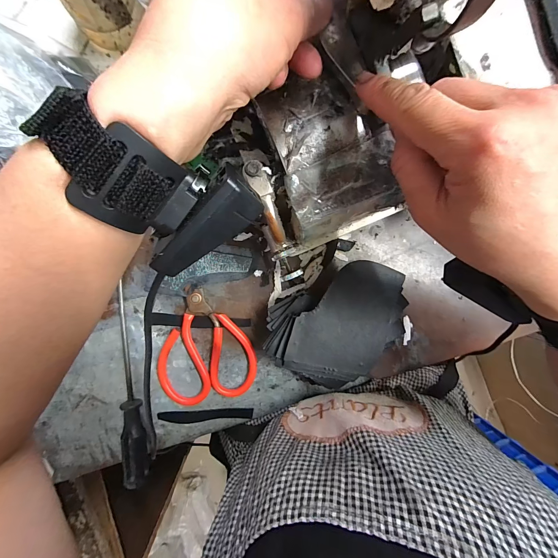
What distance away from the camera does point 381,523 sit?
0.493ft

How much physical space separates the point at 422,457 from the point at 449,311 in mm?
197

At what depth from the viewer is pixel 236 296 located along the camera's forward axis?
0.321 m

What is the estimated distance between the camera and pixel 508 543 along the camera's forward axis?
0.459 ft

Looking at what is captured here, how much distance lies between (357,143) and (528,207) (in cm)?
10.1

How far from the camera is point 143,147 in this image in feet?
0.334

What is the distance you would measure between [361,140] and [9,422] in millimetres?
240

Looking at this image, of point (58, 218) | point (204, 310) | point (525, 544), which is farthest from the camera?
point (204, 310)

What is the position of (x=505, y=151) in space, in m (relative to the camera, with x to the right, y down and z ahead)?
(0.086, -0.048, 0.107)

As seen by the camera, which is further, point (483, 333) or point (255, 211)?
point (483, 333)

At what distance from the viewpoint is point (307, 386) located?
1.091ft

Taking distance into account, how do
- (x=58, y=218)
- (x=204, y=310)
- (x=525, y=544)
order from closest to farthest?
(x=58, y=218), (x=525, y=544), (x=204, y=310)

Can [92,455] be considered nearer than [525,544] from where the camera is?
No

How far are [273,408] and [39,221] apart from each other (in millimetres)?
299

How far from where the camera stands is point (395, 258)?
32.8cm

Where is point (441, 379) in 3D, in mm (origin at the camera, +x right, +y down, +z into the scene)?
(194, 120, 337)

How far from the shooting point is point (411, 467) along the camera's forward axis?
0.179 metres

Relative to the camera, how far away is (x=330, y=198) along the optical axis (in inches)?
7.65

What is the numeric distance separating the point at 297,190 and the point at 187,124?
91 millimetres

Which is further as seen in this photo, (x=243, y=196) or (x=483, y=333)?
(x=483, y=333)

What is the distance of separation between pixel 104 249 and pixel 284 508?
0.172m

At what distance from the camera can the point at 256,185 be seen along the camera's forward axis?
0.190 meters

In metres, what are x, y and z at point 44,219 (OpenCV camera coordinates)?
(-0.083, -0.021, 0.100)
